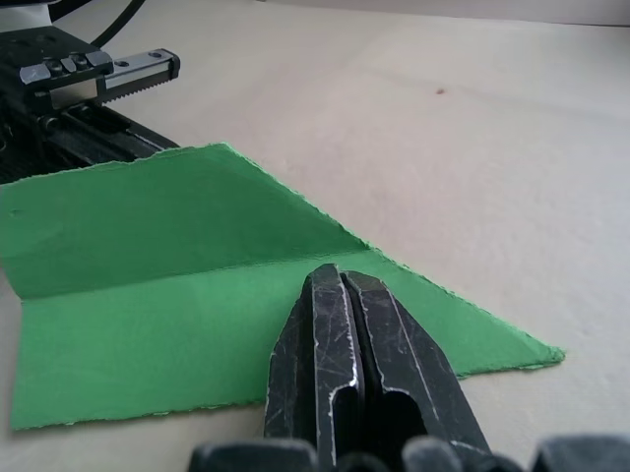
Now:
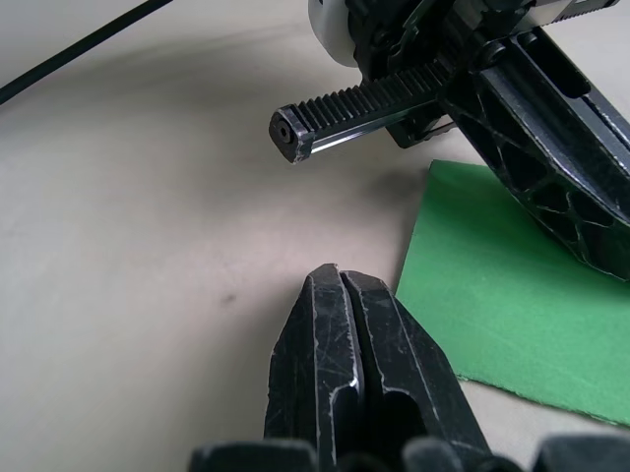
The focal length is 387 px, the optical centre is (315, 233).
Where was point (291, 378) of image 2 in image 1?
on the gripper
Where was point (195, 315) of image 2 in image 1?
out of view
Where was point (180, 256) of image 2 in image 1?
out of view
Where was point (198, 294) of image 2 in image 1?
out of view
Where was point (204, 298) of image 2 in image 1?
out of view
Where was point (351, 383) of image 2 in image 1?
on the gripper
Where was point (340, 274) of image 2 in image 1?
on the gripper
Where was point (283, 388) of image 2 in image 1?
on the gripper
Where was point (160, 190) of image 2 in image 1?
out of view
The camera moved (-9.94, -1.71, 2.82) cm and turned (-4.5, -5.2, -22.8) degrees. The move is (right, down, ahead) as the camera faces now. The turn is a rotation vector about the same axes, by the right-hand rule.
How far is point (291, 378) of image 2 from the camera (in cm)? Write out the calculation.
Same point in image 1: it moves with the camera, so can't triangulate
Estimated depth ≈ 6.2 cm
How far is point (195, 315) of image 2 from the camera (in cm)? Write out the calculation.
Same point in image 1: out of view, so can't triangulate
Estimated depth ≈ 11.2 cm
